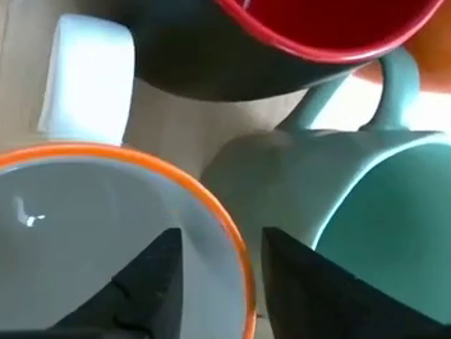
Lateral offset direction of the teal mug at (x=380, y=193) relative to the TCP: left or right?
right
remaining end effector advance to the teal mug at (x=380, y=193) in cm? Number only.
7.4
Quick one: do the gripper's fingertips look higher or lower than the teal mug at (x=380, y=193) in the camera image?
lower
